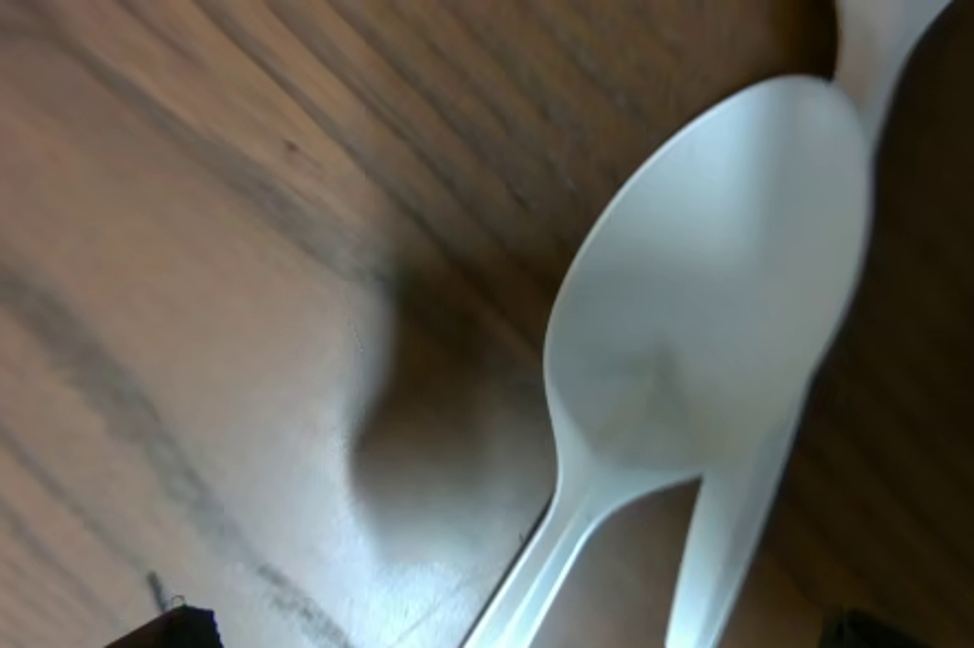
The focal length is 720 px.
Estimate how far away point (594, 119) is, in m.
0.11
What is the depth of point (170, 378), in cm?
12.6
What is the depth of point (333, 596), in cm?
13.3
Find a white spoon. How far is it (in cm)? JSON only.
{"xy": [715, 264], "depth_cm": 10.5}
